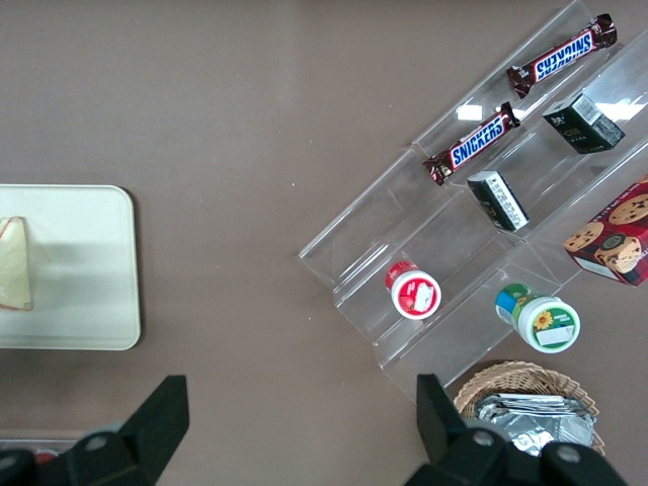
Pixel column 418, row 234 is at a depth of 592 millimeters.
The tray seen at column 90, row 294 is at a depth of 625 millimeters.
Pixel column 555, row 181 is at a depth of 577 millimeters.
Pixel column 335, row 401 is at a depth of 643 millimeters.
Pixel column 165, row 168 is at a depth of 596 millimeters.
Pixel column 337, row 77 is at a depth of 569 millimeters.
